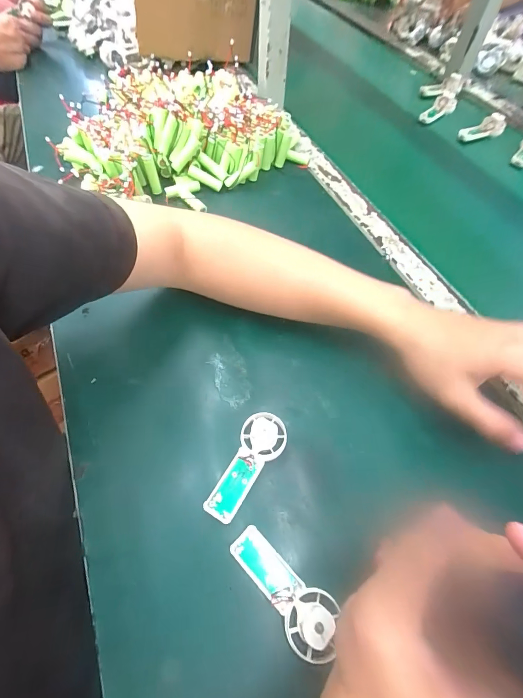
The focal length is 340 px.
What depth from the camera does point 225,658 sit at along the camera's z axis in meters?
0.23

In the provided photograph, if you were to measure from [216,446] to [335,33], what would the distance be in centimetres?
127.6

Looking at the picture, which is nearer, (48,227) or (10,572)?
(48,227)

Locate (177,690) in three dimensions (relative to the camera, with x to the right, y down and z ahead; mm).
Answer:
(-56, 227, 227)

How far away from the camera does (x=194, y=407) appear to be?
32.3 cm

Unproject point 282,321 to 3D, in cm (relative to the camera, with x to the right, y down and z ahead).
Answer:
(2.2, -2.9, 35.8)

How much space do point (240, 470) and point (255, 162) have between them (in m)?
0.42

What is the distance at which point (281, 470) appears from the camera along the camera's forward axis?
29.7cm

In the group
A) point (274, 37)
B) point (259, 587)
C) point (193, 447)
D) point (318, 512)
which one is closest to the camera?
point (259, 587)

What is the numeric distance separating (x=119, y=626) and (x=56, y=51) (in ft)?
3.53

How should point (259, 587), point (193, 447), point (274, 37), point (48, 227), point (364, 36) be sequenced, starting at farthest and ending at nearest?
point (364, 36) → point (274, 37) → point (193, 447) → point (259, 587) → point (48, 227)

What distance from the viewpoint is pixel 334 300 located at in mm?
305

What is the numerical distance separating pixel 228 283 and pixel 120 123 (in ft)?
1.10

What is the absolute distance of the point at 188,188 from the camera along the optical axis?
0.49 meters

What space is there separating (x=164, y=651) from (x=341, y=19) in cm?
148.0

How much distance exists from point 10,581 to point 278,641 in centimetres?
20.3

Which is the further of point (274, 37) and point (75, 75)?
point (75, 75)

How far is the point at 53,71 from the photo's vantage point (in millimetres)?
734

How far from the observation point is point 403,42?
87.1 centimetres

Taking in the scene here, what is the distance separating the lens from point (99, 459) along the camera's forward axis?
0.30m

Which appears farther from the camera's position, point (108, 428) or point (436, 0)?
point (436, 0)

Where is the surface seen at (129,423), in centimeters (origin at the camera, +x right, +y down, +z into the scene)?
(-12.2, 6.8, 31.4)

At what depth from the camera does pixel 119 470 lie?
29.4 centimetres
